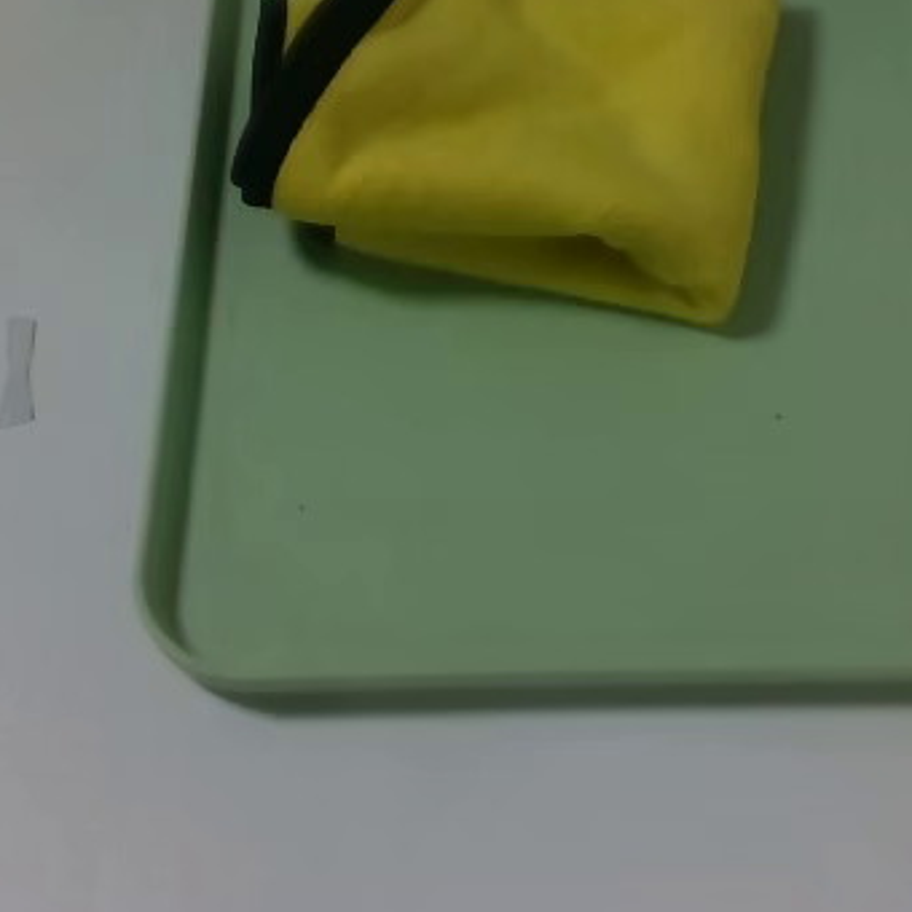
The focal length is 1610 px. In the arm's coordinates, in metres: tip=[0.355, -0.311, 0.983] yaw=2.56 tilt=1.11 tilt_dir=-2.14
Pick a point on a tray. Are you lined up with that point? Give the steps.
Tray: pixel (637, 527)
Spot straight below the gripper: below the picture
Error right in the picture ~ 0.041 m
Error up in the picture ~ 0.185 m
Picture right, in the arm's axes = (cos(yaw), sin(yaw)) = (cos(2.56), sin(2.56)) = (-0.836, 0.549)
Picture up, in the arm's axes = (-sin(yaw), cos(yaw)) = (-0.549, -0.836)
Move = error right * picture right + error up * picture up = 0.041 * (-0.836, 0.549) + 0.185 * (-0.549, -0.836) = (-0.136, -0.132) m
Target = tip + move = (0.355, -0.311) + (-0.136, -0.132) = (0.219, -0.443) m
Length of the move = sqrt((-0.136)**2 + (-0.132)**2) = 0.190 m
Lined up (within 0.02 m)? 0.190 >= 0.02, so no
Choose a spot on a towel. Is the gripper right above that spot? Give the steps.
Towel: pixel (543, 138)
Spot straight below the gripper: below the picture
Error right in the picture ~ 0.021 m
Error up in the picture ~ 0.305 m
Picture right, in the arm's axes = (cos(yaw), sin(yaw)) = (cos(2.56), sin(2.56)) = (-0.836, 0.549)
Picture up, in the arm's axes = (-sin(yaw), cos(yaw)) = (-0.549, -0.836)
Move = error right * picture right + error up * picture up = 0.021 * (-0.836, 0.549) + 0.305 * (-0.549, -0.836) = (-0.185, -0.243) m
Target = tip + move = (0.355, -0.311) + (-0.185, -0.243) = (0.170, -0.554) m
Length of the move = sqrt((-0.185)**2 + (-0.243)**2) = 0.305 m
Lined up (within 0.02 m)? 0.305 >= 0.02, so no
